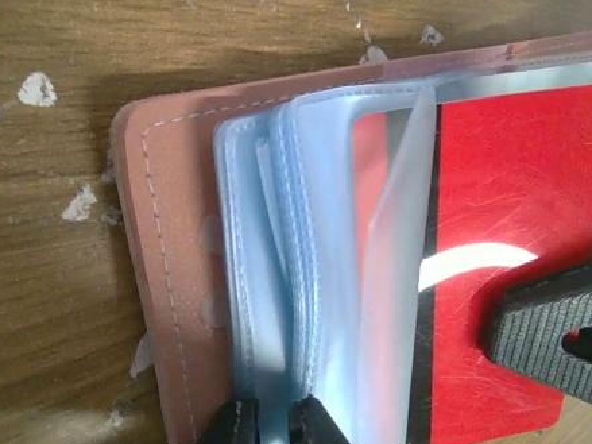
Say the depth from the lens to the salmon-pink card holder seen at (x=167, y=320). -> I'd say 81 mm.
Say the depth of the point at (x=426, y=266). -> I'd say 104 mm.
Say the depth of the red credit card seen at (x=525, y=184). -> I'd say 105 mm.
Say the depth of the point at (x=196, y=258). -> I'd say 81 mm.
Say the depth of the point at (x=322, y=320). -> I'd say 88 mm.
